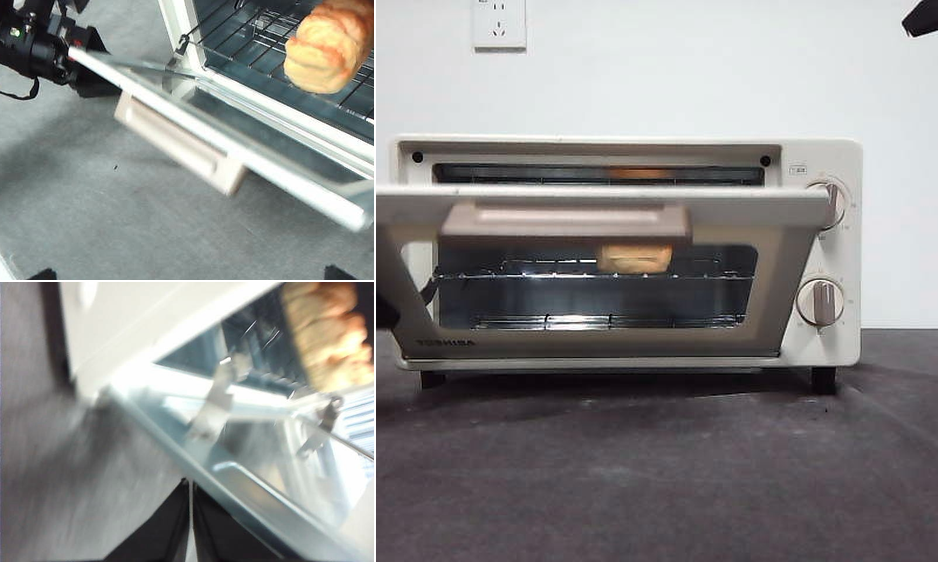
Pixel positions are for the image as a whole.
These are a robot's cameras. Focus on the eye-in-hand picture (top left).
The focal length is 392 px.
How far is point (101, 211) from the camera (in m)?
0.43
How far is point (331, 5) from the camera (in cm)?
30.8
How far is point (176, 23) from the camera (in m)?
0.43
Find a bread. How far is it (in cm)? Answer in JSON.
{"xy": [331, 40], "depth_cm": 30.4}
